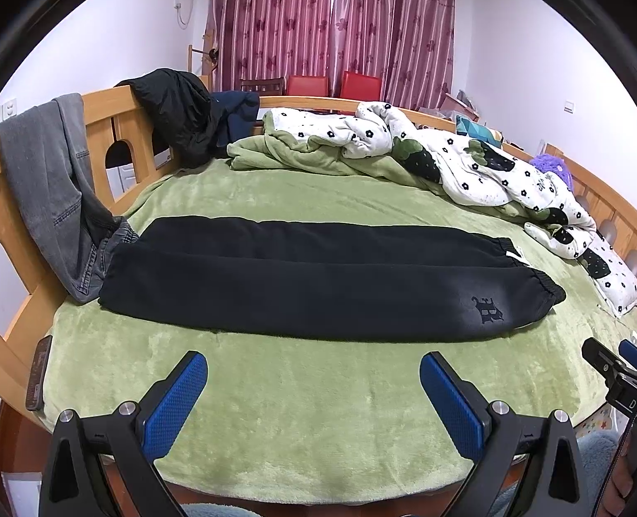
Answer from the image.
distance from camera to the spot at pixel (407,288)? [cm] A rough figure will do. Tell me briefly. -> It's 39 centimeters away.
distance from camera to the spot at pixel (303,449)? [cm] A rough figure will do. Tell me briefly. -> It's 21 centimeters away.
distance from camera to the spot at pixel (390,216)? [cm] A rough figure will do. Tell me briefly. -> It's 64 centimeters away.
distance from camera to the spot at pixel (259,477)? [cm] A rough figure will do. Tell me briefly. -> It's 18 centimeters away.
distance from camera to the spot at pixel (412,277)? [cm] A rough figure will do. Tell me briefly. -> It's 41 centimeters away.
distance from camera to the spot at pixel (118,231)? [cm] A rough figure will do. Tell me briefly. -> It's 45 centimeters away.
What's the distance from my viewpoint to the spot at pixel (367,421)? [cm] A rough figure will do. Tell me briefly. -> The camera is 24 centimeters from the spot at pixel (367,421).
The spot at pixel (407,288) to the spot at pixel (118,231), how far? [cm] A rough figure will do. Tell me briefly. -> Looks like 61 centimeters.
